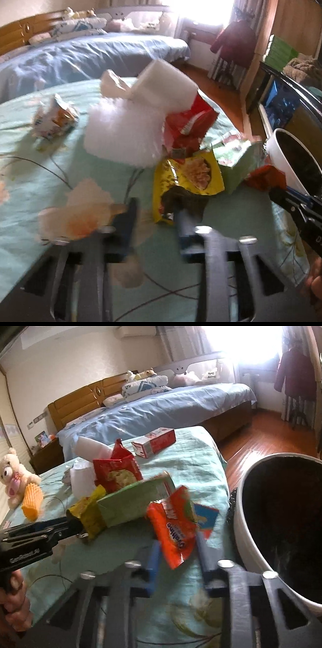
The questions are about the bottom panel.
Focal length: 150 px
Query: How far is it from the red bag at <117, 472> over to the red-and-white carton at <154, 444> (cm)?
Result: 13.0 cm.
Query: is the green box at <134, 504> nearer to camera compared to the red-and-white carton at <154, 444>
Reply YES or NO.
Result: YES.
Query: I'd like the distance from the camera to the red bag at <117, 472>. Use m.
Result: 0.197 m.
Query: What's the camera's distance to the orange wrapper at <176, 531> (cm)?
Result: 11.8 cm.
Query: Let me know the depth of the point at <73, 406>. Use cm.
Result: 193.9 cm.
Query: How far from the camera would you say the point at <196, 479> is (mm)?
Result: 213 mm.
